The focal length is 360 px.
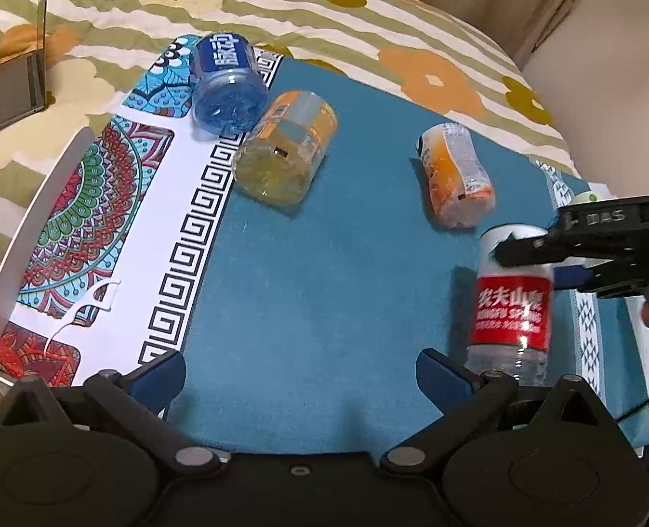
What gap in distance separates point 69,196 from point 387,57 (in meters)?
0.768

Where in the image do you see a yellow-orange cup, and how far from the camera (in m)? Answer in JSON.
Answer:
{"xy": [286, 154], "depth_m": 0.230}

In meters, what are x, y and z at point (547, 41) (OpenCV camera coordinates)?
(0.908, -0.884, 1.025)

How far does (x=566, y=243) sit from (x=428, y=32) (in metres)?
0.987

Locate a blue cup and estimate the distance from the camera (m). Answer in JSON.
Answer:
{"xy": [229, 82], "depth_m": 0.248}

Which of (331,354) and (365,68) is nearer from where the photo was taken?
(331,354)

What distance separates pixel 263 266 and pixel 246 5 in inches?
31.71

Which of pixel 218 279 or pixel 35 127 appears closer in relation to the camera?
pixel 218 279

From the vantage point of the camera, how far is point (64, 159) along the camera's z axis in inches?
7.93

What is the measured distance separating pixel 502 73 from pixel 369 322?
1081 mm

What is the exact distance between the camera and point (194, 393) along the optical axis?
0.203 m

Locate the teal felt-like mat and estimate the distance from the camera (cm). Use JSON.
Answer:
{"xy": [332, 284], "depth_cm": 26.4}

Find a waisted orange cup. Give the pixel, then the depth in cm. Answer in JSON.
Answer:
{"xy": [457, 176], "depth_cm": 28.3}

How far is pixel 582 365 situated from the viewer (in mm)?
318

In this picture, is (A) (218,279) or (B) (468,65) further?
(B) (468,65)

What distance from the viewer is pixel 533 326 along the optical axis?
214 millimetres

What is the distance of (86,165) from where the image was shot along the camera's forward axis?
22.7 cm

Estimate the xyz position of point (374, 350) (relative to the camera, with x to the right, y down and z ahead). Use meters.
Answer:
(0.037, 0.062, 0.253)

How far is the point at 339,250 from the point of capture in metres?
0.278

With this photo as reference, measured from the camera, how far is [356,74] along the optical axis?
0.684 meters

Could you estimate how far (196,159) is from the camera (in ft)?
0.895
